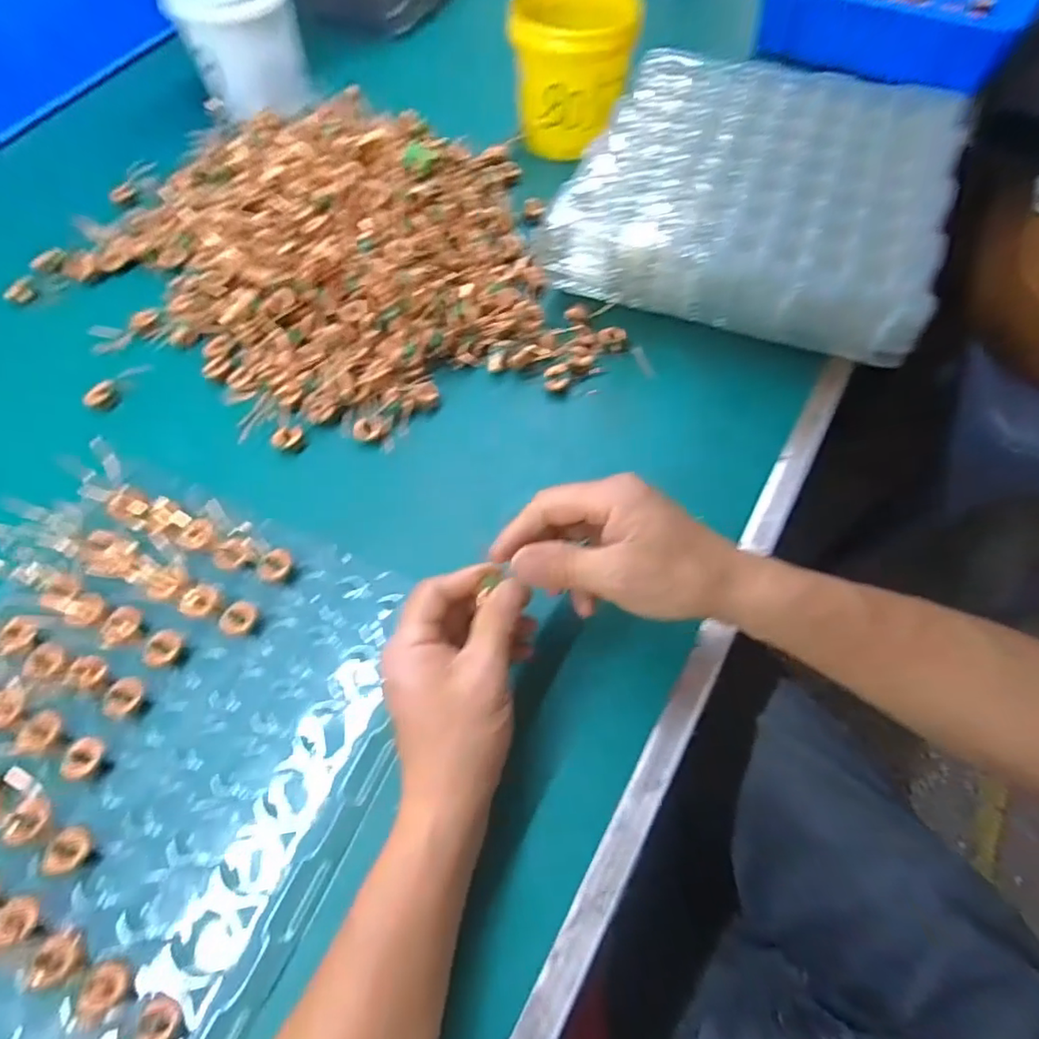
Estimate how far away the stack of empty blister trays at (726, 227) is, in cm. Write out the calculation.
Edges: (566, 180), (945, 254)
Real size ≈ 33.8 cm
Size in pixels = √((945 - 566)² + (254 - 180)²) = 386 px
Focal length ≈ 580 px
Depth = focal length × real size / size in pixels = 580 × 33.8 / 386 = 50.8 cm
